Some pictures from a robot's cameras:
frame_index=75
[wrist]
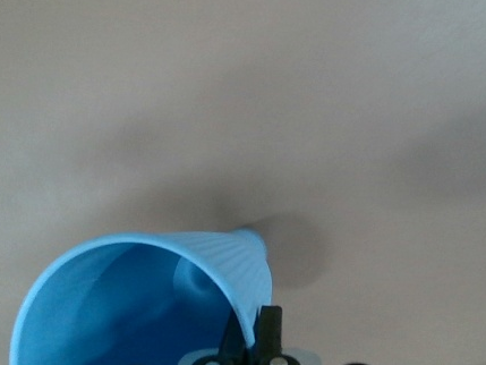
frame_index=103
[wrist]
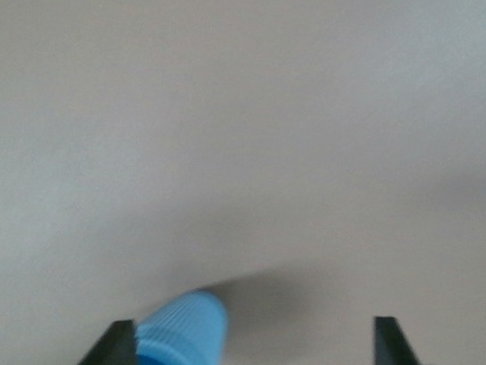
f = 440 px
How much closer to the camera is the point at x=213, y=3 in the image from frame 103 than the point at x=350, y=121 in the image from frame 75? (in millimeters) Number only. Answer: 61
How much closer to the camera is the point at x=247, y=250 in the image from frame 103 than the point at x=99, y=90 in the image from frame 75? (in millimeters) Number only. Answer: 94
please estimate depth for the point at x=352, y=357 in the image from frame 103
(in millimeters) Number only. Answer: 393
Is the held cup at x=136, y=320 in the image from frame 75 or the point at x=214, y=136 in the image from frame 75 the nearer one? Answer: held cup at x=136, y=320 in the image from frame 75
